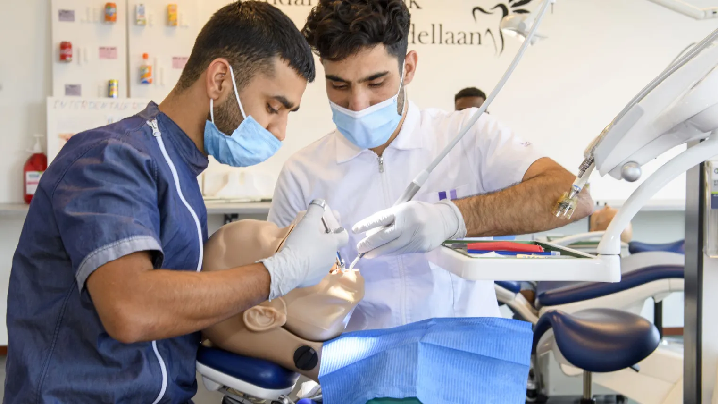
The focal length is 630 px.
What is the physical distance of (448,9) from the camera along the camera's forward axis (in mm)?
4852

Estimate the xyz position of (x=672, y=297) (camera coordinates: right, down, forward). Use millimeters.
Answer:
(2583, 787, 5191)

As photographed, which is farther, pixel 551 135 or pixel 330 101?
pixel 551 135

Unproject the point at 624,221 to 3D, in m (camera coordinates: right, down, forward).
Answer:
(0.49, 0.04, 1.17)

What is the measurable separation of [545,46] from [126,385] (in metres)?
4.56

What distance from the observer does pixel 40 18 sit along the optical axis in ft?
14.5

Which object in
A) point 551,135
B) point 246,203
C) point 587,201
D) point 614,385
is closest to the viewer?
point 587,201

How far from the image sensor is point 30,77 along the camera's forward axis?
4.43 m

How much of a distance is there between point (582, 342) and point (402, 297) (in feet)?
2.69

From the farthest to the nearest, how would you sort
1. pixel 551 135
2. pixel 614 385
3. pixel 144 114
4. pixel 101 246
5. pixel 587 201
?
pixel 551 135
pixel 614 385
pixel 587 201
pixel 144 114
pixel 101 246

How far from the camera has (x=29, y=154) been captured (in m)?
4.42

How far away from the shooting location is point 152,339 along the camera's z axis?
1065 millimetres

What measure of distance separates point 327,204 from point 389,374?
0.69 metres

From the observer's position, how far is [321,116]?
4.77 m

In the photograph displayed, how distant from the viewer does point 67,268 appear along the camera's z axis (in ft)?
3.84

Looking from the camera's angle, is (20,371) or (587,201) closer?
(20,371)

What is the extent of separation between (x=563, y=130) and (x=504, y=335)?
4.17 meters

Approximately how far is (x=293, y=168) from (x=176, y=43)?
3.10 m

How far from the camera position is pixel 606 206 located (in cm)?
389

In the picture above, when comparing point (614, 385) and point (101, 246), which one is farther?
point (614, 385)

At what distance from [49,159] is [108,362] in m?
3.69

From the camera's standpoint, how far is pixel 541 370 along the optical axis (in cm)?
335

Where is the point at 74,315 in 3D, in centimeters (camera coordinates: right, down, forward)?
(-52, 21, 116)
